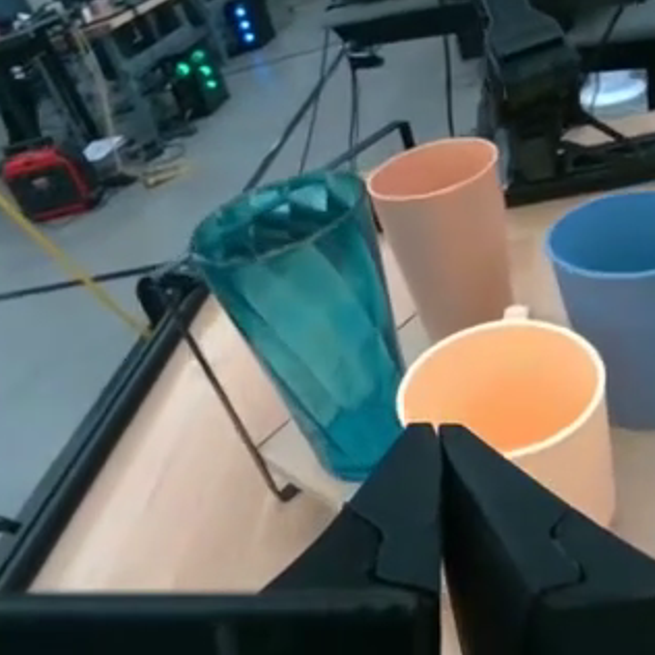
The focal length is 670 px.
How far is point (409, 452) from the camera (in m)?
0.093
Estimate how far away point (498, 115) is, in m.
0.652
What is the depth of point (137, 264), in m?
3.048
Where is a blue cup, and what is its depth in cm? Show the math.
Location: (635, 245)
Endpoints: (638, 193), (638, 428)
Size in the image = 428 - 193 = 235 px
Actual size ≈ 12.0 cm
Distance = focal length * actual size / size in the image = 670 * 12.0 / 235 = 34.2 cm
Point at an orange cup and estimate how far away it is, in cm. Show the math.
Location: (506, 380)
Endpoints: (430, 348), (609, 439)
Size in the image = sqrt((609 - 430)^2 + (439 - 348)^2) = 201 px
Actual size ≈ 8.7 cm
Distance = focal length * actual size / size in the image = 670 * 8.7 / 201 = 29.0 cm
